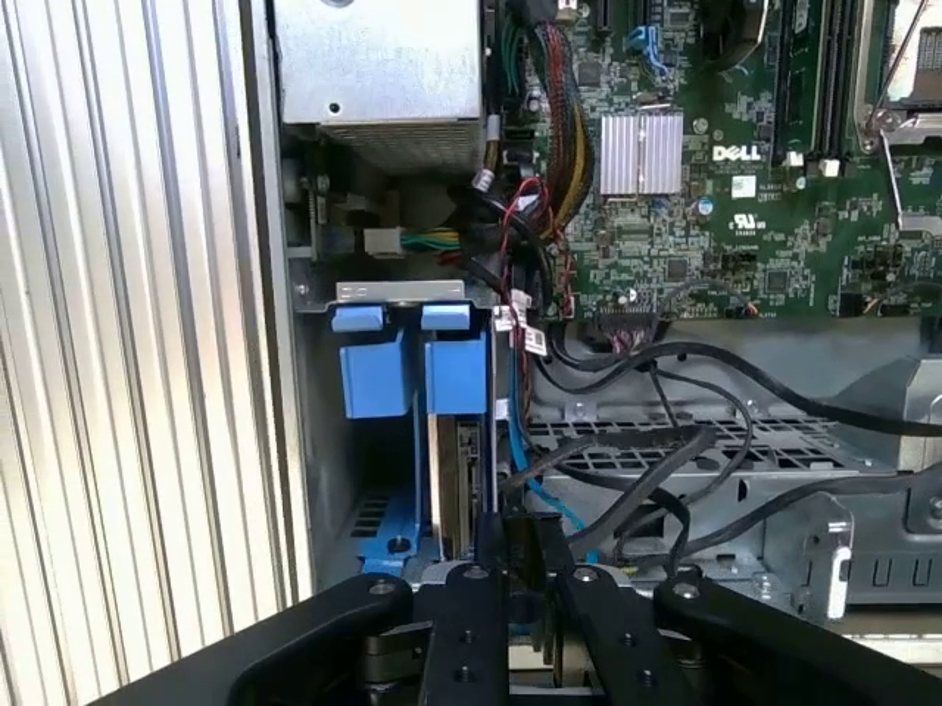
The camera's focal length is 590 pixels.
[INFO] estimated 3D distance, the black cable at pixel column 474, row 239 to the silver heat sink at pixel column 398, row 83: 0.104 meters
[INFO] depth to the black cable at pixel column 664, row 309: 0.334 meters
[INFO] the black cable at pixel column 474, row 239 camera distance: 0.275 meters
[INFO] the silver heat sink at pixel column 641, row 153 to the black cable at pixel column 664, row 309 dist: 0.087 meters
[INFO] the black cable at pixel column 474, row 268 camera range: 0.273 meters
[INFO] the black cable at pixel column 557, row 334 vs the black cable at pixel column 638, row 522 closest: the black cable at pixel column 638, row 522
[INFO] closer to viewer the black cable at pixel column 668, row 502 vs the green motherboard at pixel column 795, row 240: the black cable
